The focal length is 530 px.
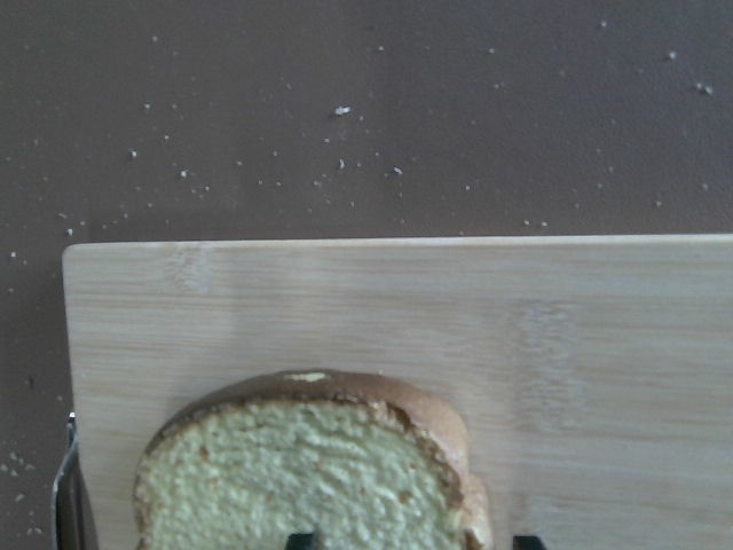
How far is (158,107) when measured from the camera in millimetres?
189

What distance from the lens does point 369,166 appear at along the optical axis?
17.3 centimetres

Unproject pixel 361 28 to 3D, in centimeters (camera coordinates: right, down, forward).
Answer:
(-0.2, -7.8, 16.9)

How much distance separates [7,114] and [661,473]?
0.258 m

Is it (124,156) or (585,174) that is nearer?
(585,174)

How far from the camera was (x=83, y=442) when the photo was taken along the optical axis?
0.193 meters

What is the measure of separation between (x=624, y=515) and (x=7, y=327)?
0.236 m

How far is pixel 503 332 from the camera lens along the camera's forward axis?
15.2 cm

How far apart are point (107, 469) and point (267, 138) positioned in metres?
0.132

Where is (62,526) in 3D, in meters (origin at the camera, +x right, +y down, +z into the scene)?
(-0.127, 0.105, 0.218)

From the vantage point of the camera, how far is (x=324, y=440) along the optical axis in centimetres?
14.7

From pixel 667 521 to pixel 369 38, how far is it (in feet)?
0.551

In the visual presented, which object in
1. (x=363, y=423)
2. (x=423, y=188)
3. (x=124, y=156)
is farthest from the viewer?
(x=124, y=156)

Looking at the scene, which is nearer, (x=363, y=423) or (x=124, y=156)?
(x=363, y=423)

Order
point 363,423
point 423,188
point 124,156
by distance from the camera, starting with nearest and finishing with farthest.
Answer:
point 363,423, point 423,188, point 124,156

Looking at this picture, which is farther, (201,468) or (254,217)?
(254,217)

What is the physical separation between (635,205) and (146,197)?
16.5 cm

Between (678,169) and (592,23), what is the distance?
0.049m

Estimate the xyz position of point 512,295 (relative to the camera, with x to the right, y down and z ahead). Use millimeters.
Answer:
(41, 6, 150)

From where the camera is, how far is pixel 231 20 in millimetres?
179

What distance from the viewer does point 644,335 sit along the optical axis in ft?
0.469

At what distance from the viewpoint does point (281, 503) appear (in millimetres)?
151

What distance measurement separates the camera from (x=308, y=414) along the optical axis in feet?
0.482
